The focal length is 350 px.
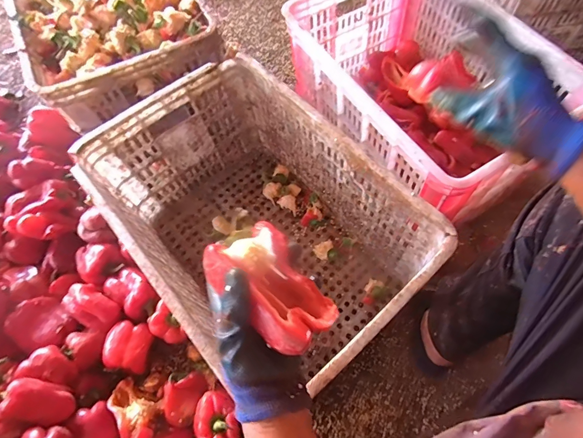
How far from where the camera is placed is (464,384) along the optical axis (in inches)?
24.66

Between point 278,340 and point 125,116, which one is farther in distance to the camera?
point 125,116

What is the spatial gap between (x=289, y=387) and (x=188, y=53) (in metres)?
0.63

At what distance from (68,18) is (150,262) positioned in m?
0.56

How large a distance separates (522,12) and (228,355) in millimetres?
953

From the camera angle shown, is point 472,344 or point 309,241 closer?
point 472,344

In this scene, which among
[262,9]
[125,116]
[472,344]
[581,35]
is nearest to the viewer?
[472,344]

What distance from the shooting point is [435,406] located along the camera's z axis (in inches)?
24.11

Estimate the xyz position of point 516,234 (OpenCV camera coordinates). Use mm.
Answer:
(304, 22, 445)

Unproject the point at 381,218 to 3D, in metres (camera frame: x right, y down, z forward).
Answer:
(0.160, 0.000, 0.603)

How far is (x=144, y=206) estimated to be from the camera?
75.7 centimetres

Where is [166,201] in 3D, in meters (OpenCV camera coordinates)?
(-0.271, -0.039, 0.792)

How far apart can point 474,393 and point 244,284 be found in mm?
563

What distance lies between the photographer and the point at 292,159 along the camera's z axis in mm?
771

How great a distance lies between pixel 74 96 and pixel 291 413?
2.139 ft

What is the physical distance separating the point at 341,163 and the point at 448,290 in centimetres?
29.2

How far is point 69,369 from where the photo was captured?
641 mm

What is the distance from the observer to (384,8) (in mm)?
810

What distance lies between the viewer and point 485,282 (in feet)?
1.60

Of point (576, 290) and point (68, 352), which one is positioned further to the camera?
point (68, 352)

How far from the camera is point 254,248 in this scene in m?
0.34

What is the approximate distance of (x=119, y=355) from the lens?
0.64m

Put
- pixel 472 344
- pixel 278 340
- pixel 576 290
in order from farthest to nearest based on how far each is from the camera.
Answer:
pixel 472 344 > pixel 576 290 > pixel 278 340
